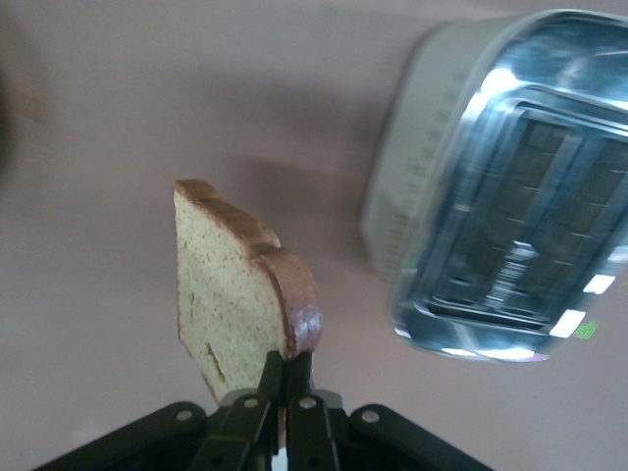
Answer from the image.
Query: Give me the direct distance from the bread at pixel column 230, row 300 to the spot at column 610, row 50. Answer in a sentence.
Result: They're about 24.6 centimeters apart.
Query: Would you say the bread at pixel column 230, row 300 sits under 8 centimeters away from the camera? Yes or no?
Result: no
Query: What is the Euclidean distance between the spot at column 128, row 217 and the spot at column 354, row 225? Answer in a sentence.
Result: That's roughly 26.5 centimeters.
Query: What is the depth value of the spot at column 354, row 225? Tell me briefly.
Result: About 45.4 centimeters from the camera.
Query: I'd like to know the distance between the spot at column 591, row 387 and the spot at column 52, row 119. Tell me briefly.
Result: Around 83.0 centimeters.
Query: Calculate the distance from the spot at column 549, row 243 to the spot at column 85, row 371. Tell me briefly.
Result: Straight line: 60.8 centimeters.
Query: Report the depth difference of the spot at column 549, row 243 with respect to the spot at column 610, row 50. Tell me briefly.
Result: 6.1 centimeters more distance.
Query: From where this photo was taken, how far away is the spot at column 52, row 119? Tell me briefly.
Result: Depth: 38.6 centimeters.
